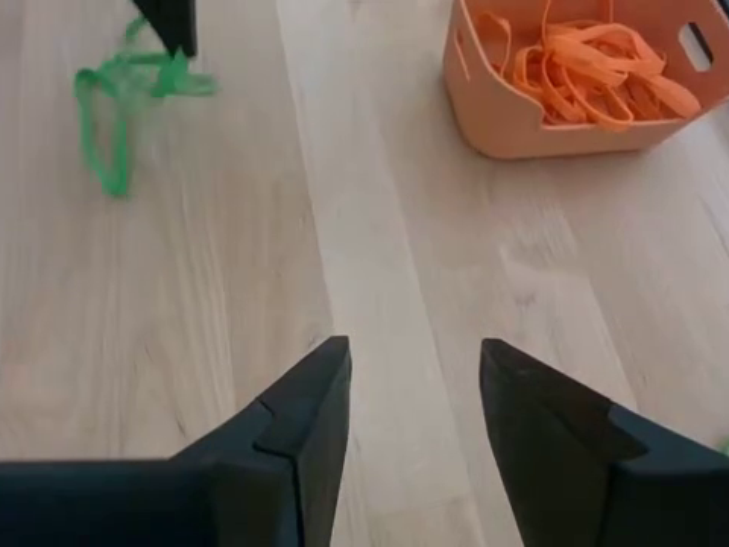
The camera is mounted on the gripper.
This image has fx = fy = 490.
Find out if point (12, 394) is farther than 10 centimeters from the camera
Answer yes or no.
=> yes
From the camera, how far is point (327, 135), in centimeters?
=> 27.2 centimeters
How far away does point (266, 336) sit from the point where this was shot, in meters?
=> 0.225 meters
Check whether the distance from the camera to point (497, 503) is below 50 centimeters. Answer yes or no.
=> yes
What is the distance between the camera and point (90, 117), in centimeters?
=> 25.4 centimeters
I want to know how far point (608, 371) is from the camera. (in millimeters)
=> 242 millimeters
